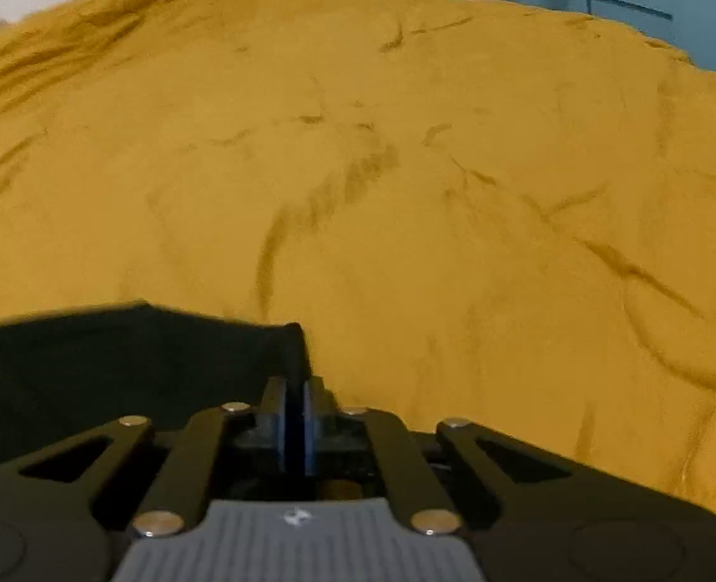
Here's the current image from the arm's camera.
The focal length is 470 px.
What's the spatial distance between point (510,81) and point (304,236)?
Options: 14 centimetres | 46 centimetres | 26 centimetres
26 centimetres
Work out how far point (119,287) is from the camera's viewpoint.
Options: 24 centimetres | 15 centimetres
24 centimetres
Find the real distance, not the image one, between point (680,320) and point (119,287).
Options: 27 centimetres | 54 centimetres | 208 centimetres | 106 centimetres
27 centimetres
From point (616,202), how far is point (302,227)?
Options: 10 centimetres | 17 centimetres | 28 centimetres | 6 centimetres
17 centimetres
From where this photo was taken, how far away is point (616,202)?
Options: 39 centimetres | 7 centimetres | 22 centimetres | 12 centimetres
22 centimetres
